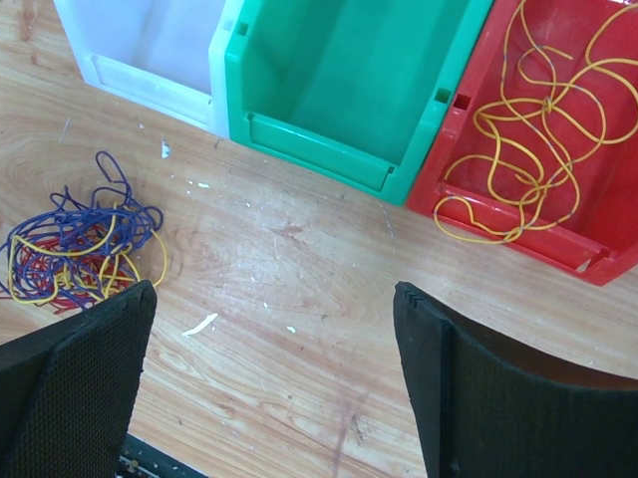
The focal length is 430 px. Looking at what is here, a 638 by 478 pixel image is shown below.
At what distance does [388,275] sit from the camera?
0.301 meters

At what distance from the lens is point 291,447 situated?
318mm

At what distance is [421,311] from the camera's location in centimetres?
12.0

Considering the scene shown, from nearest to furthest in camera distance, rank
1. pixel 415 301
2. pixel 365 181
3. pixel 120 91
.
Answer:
pixel 415 301
pixel 365 181
pixel 120 91

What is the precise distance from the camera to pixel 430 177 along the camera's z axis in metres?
0.240

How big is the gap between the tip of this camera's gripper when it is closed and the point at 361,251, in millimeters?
161

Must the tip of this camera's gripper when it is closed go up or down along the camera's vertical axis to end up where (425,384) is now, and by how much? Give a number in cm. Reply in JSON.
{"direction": "down", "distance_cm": 2.0}

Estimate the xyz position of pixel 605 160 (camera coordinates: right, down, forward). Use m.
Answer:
(0.176, -0.048, 0.274)

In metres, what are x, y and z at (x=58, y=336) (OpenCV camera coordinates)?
(-0.057, 0.021, 0.090)

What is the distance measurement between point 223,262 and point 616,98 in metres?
0.278

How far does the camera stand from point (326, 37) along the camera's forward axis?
0.299 metres

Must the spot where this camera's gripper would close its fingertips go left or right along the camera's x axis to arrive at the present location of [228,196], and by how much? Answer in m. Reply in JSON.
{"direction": "left", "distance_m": 0.052}

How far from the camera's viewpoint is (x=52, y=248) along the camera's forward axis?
0.285 meters

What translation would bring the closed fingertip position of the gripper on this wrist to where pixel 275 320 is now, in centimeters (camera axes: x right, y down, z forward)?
(-1.7, 4.1, 16.7)

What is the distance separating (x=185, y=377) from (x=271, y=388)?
2.74 inches

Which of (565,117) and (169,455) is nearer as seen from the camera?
(565,117)

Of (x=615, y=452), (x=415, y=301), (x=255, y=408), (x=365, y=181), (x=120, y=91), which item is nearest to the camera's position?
(x=615, y=452)

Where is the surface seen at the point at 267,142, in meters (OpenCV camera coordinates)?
(-0.033, -0.061, 0.272)

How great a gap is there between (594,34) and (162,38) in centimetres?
29.3

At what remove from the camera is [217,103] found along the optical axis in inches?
10.27

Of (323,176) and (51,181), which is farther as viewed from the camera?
(51,181)

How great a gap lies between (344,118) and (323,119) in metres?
0.015

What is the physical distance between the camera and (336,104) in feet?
0.986

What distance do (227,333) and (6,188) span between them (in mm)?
231

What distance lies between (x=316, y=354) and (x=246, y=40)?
212 millimetres

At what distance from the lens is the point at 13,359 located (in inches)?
2.97
